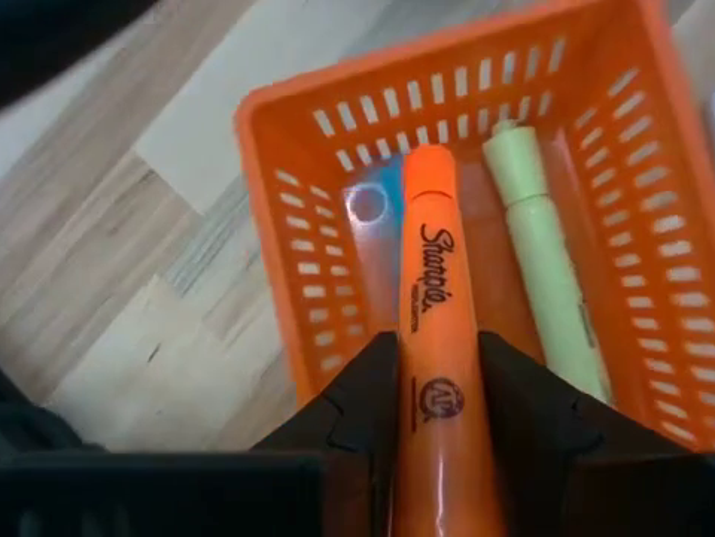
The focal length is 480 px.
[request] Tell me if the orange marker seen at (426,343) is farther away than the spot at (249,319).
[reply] nope
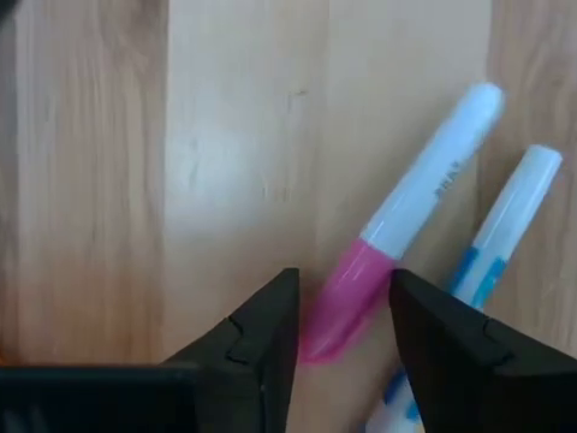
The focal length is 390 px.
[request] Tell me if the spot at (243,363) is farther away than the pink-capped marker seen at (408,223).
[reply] nope
